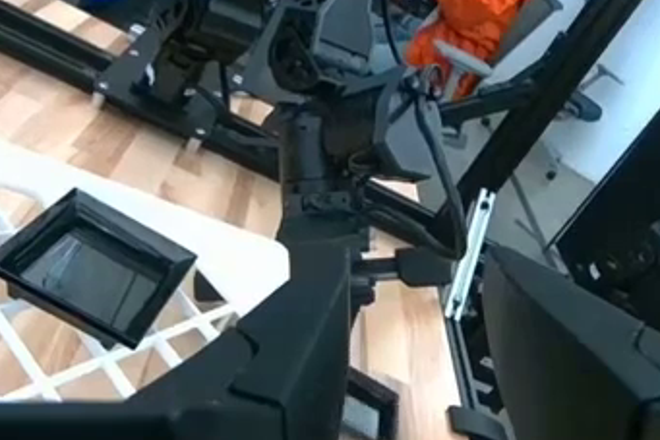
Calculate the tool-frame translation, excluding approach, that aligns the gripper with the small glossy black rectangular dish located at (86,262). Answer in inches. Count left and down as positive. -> (4.9, 2.7)
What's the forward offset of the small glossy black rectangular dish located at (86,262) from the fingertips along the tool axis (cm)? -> 13.2
